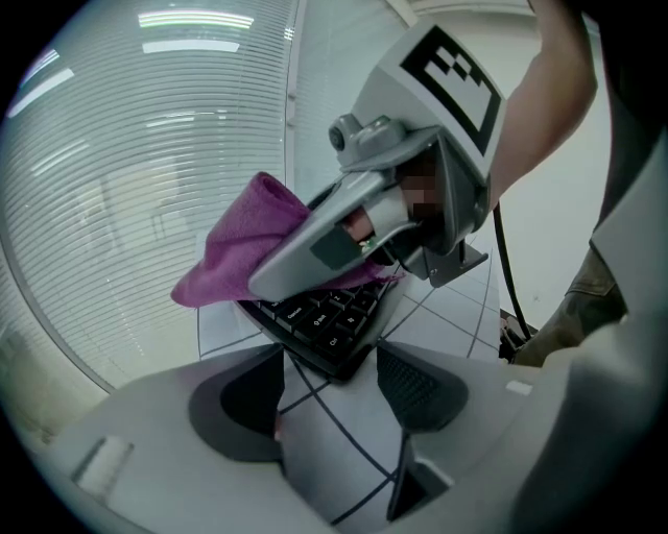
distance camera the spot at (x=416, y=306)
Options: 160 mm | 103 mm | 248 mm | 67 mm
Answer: 160 mm
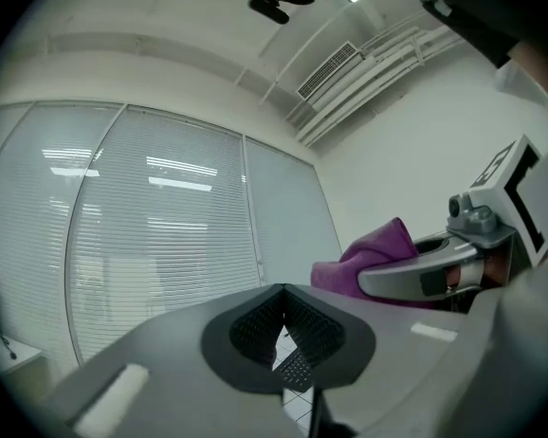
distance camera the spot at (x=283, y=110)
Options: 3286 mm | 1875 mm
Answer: 1875 mm
